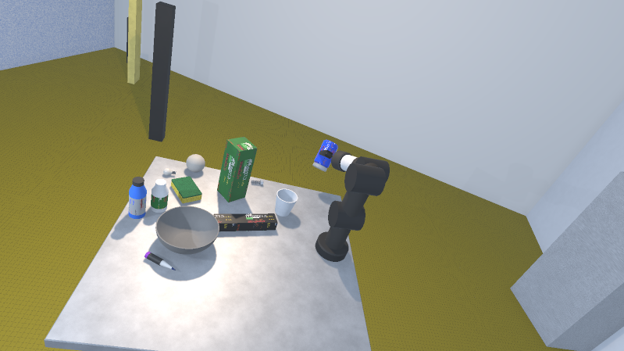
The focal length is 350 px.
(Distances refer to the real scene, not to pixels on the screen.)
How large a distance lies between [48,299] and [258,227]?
1.233 meters

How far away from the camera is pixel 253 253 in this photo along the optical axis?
1059 mm

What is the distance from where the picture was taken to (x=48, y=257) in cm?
179.0

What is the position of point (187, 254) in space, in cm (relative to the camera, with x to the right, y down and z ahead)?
(-34.0, 21.5, 95.0)

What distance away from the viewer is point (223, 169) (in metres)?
1.186

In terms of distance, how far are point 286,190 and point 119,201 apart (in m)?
1.521

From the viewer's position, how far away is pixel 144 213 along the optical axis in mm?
1045

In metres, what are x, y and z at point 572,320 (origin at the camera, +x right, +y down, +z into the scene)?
(1.641, 0.912, 2.204)

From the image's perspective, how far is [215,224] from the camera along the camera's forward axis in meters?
1.042

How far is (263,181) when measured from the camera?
4.507 ft

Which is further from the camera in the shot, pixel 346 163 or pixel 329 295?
pixel 346 163

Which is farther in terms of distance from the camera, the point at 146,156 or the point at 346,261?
the point at 146,156

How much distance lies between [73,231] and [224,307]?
155.0 centimetres

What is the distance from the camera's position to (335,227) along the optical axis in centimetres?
105.9

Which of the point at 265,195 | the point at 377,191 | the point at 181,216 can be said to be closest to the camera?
the point at 377,191

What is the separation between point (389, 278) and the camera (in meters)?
2.407

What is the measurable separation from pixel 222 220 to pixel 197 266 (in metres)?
0.169

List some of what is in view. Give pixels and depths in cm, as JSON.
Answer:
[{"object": "box", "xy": [236, 168], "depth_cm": 113.5}, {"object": "ball", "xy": [195, 162], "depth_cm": 125.2}, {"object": "sponge", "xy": [186, 189], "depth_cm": 116.0}]
